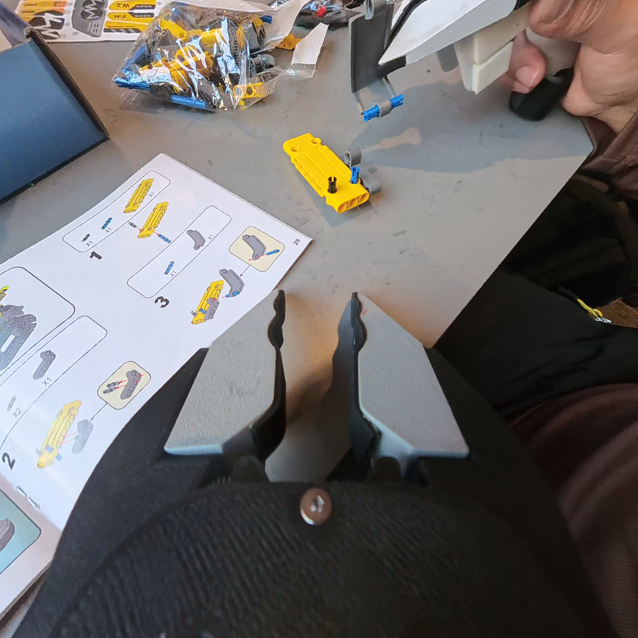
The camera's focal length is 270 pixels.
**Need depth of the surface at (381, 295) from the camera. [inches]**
roughly 6.3 in

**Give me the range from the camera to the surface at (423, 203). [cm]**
roughly 18.3 cm

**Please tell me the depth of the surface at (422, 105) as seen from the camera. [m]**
roughly 0.215 m

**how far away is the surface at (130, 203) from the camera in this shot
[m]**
roughly 0.173 m

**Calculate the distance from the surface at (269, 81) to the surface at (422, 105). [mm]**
roughly 121 mm

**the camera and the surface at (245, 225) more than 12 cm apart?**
yes

